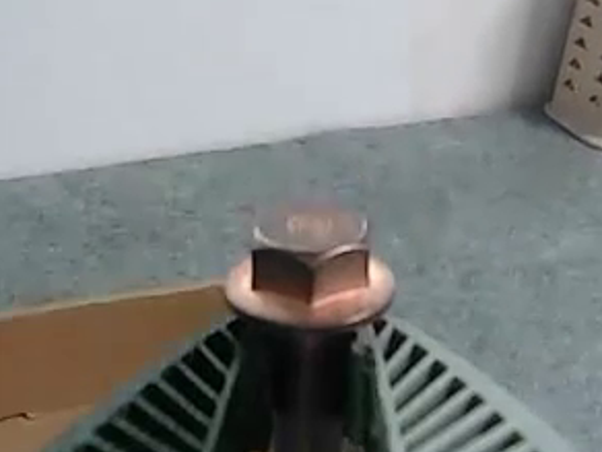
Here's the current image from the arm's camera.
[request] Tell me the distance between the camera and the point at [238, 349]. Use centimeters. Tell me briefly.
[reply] The point at [238, 349] sits about 11.9 cm away.
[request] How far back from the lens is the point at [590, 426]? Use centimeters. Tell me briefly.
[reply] Close to 41.2 cm.
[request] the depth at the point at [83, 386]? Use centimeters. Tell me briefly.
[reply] 37.3 cm from the camera.
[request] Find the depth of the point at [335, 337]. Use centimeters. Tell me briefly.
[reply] The camera is 11.6 cm from the point at [335, 337].
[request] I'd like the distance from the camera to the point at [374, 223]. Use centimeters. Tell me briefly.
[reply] I'd say 52.2 cm.
